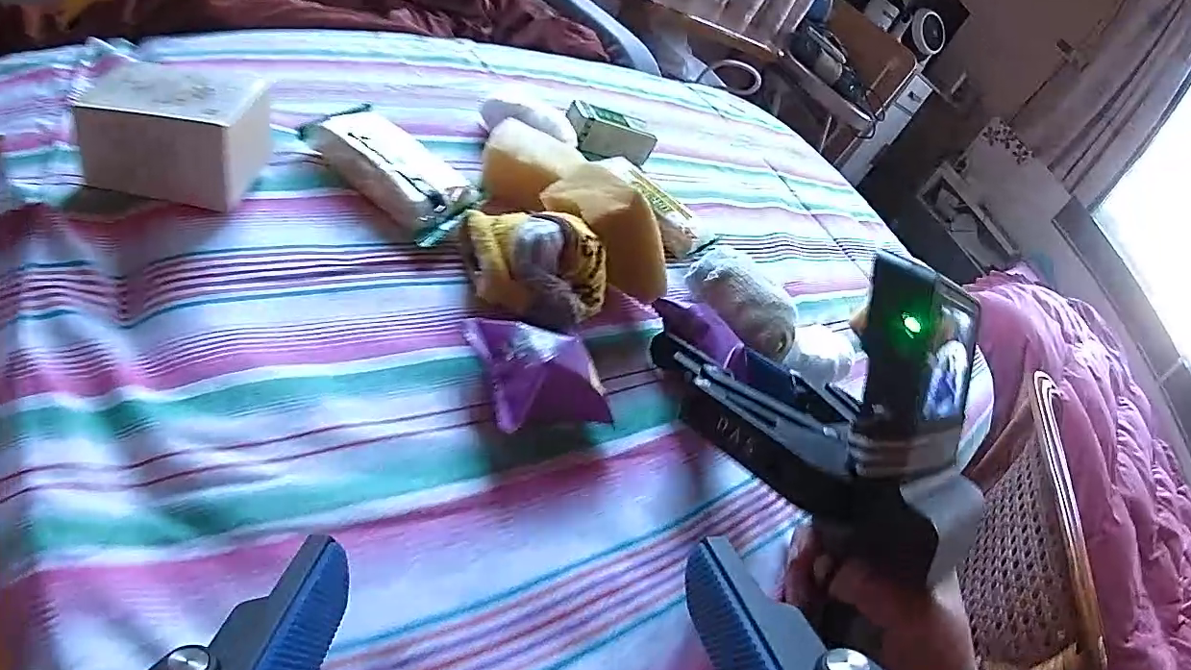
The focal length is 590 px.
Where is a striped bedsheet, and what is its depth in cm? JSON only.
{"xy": [210, 390], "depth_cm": 20.1}
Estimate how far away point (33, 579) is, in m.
0.135
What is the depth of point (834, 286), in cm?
48.3
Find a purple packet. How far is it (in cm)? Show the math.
Location: (541, 377)
Endpoints: (533, 326), (543, 423)
Size in the image = √((543 − 533)² + (423 − 326)²) = 98 px
True size ≈ 4.1 cm
Depth = focal length × true size ÷ size in the image = 590 × 4.1 ÷ 98 = 24.7 cm
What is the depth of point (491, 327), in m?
0.244
